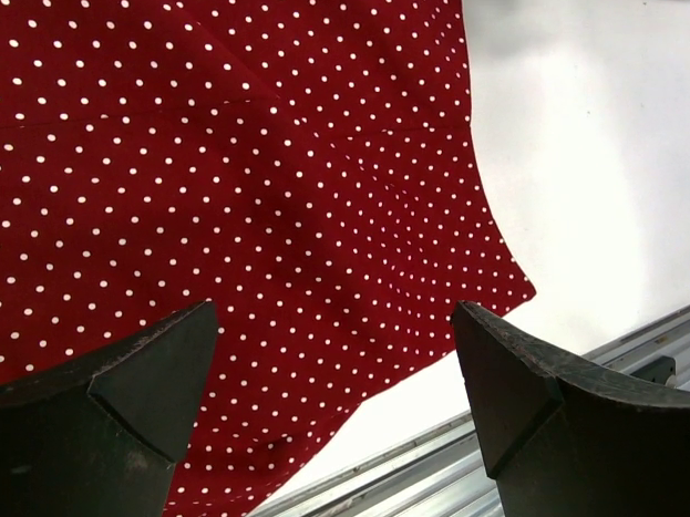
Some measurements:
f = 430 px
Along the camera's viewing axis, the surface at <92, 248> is 21.9 cm out.
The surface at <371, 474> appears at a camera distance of 32.3 cm.
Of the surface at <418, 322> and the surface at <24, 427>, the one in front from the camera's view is the surface at <24, 427>.
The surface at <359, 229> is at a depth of 26.0 cm.
